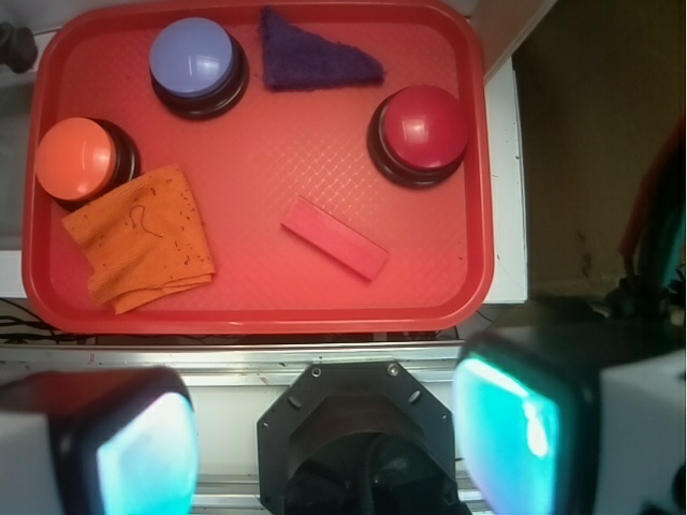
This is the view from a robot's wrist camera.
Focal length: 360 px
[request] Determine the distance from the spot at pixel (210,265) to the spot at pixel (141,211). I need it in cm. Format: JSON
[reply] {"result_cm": 7.0}
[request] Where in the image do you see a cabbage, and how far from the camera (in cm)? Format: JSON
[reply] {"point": null, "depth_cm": null}
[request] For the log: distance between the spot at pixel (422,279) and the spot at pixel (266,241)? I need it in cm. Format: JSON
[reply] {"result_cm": 13.6}
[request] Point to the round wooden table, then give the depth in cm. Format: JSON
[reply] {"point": null, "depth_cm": null}
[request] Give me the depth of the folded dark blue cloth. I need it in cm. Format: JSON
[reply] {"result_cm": 29.3}
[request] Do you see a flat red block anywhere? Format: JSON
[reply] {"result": true}
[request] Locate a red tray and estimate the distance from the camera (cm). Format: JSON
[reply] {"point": [257, 307], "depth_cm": 29.8}
